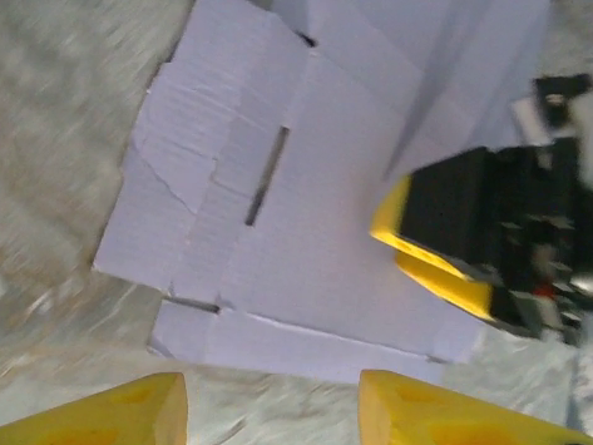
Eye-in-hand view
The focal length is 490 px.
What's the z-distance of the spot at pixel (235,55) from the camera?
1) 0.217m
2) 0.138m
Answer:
1)
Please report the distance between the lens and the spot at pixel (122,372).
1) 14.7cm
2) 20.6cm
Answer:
2)
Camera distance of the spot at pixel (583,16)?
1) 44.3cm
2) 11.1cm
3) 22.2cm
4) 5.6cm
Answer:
1)
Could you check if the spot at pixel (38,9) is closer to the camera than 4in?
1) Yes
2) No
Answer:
2)
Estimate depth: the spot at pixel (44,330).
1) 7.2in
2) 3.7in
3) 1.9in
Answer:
1)
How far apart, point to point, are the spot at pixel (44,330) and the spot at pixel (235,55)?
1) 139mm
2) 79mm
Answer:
1)
